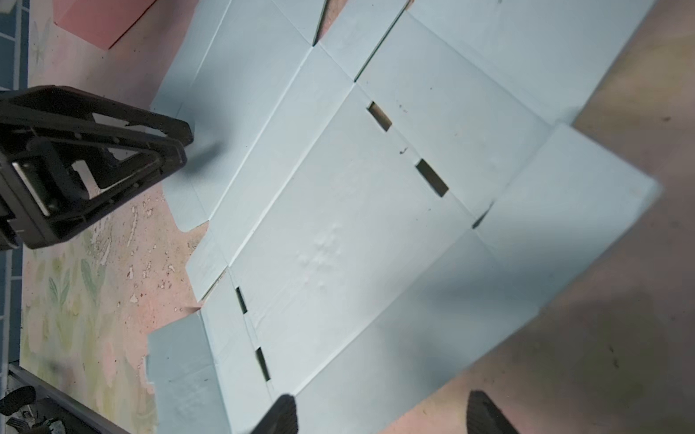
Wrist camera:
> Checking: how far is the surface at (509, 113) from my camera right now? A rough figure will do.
Looks like 0.12 metres.
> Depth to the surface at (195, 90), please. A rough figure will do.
The surface at (195, 90) sits about 0.27 metres away.
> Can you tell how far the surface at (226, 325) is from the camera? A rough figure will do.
Around 0.22 metres.
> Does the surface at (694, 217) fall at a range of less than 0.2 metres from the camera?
Yes.
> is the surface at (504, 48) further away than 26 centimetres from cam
No.
